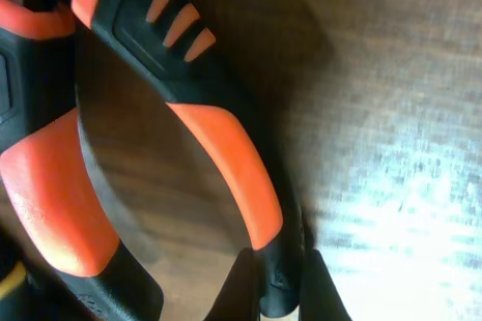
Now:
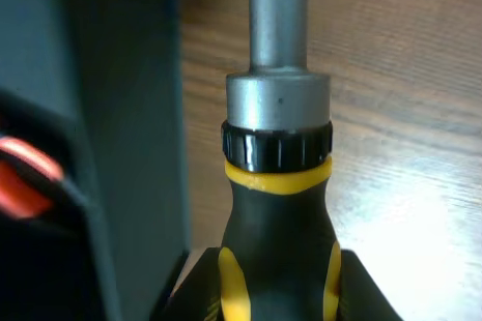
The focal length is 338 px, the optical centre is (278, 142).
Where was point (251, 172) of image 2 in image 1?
moved
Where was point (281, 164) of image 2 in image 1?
moved
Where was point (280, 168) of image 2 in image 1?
moved
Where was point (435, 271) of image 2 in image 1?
out of view
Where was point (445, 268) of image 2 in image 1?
out of view
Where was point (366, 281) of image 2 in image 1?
on the gripper
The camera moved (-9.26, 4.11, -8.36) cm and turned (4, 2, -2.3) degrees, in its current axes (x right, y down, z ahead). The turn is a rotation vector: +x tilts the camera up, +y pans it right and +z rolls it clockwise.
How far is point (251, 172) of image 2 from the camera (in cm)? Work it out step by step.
Match in image 1: it moved, so can't triangulate
Depth ≈ 7.1 cm
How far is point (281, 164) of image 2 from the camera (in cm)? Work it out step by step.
Match in image 1: it moved, so can't triangulate
Depth ≈ 7.0 cm
